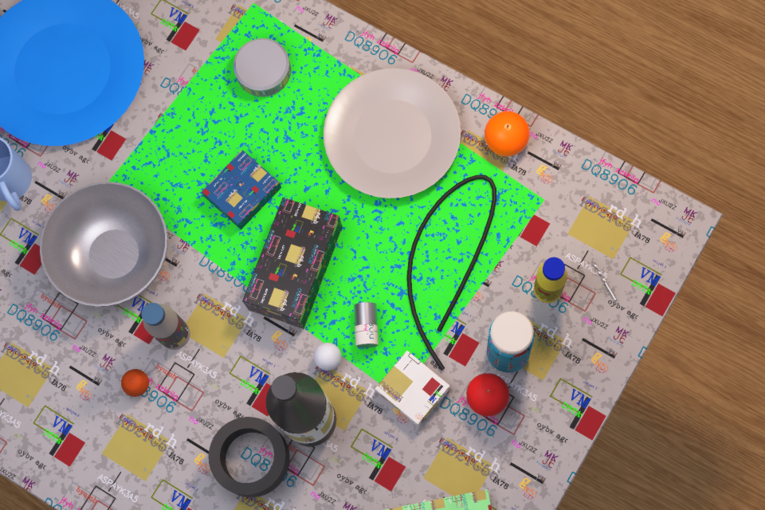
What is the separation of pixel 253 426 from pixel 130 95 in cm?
55.4

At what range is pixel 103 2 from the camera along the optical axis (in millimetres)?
2091

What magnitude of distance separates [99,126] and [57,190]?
0.381 feet

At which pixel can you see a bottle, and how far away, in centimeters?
[550, 280], 183.7 centimeters

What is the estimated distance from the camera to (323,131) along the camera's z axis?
6.591ft

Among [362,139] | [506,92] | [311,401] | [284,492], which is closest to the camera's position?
[311,401]

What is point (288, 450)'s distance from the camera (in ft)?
6.272

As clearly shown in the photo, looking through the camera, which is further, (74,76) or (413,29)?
(413,29)

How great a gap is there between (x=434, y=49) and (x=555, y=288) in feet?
3.635

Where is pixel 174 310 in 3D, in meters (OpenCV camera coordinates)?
(-0.306, 0.082, 1.975)

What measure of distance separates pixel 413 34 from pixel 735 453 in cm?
108.6

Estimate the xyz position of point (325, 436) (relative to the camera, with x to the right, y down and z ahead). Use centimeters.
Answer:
(-8.0, 25.4, 187.9)

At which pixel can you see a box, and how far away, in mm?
(412,388), 1900 mm

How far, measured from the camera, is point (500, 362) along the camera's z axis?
1.858 m

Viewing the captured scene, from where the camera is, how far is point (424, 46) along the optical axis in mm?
2850

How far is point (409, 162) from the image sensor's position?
2007 millimetres

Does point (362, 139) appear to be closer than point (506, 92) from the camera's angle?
Yes

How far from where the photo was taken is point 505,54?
283.5 cm

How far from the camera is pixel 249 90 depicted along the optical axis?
6.663 feet
